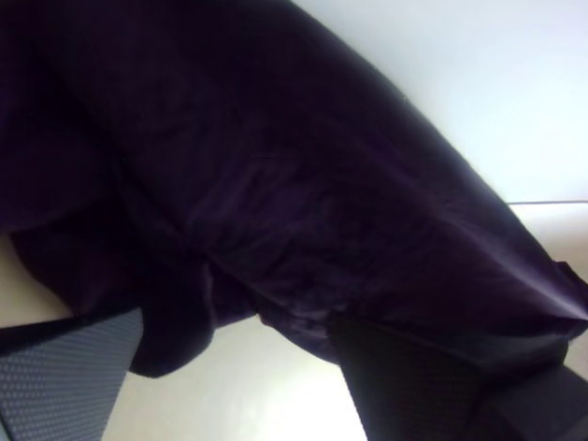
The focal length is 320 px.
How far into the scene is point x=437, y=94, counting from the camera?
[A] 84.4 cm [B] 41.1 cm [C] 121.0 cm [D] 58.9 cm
D
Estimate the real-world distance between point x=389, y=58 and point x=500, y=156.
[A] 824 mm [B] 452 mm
B
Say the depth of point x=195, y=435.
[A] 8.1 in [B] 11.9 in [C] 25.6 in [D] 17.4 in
A
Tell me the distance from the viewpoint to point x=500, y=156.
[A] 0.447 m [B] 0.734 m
B
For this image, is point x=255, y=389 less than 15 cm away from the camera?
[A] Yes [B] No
B
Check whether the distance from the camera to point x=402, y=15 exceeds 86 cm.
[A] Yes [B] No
B
